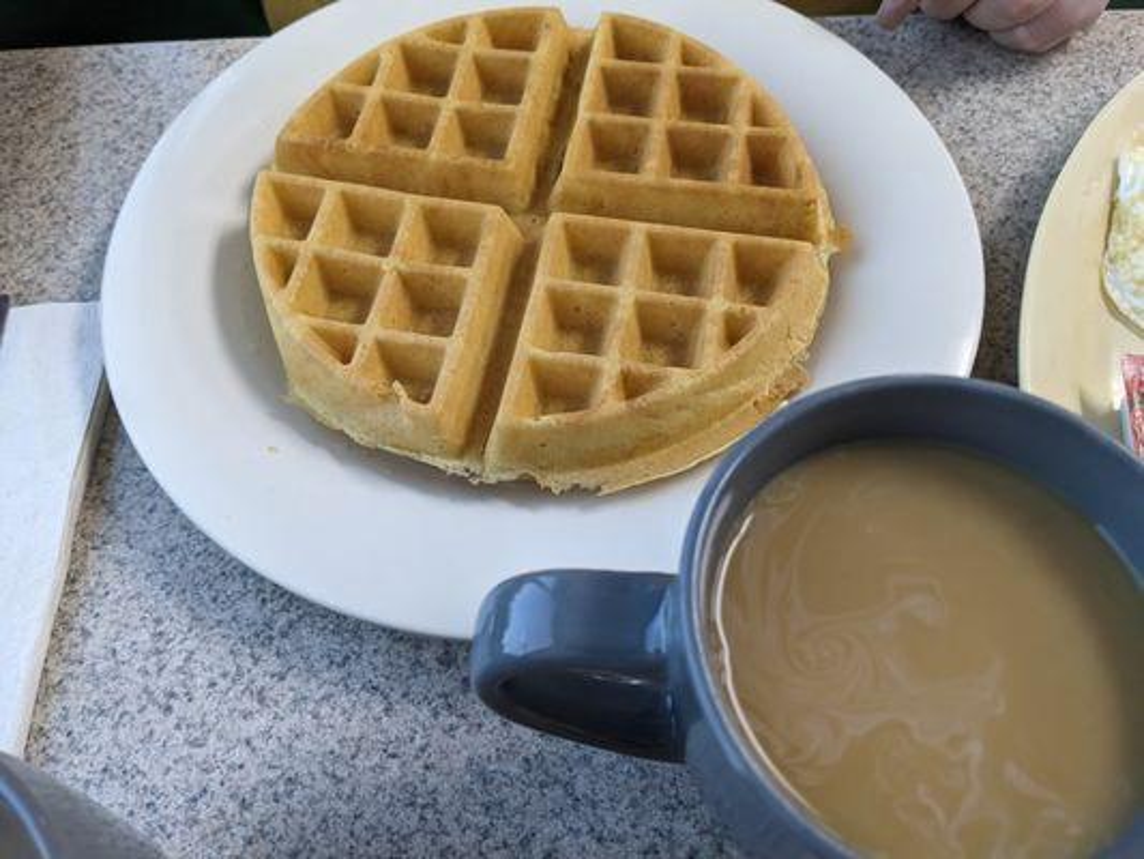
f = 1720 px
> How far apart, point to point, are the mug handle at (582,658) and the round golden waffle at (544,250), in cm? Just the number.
20.1
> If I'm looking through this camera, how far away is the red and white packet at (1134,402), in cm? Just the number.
48.3
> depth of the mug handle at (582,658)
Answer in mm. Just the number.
353
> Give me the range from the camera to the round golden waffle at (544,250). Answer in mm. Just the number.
526
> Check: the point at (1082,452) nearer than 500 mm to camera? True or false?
true
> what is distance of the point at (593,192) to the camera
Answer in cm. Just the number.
54.4
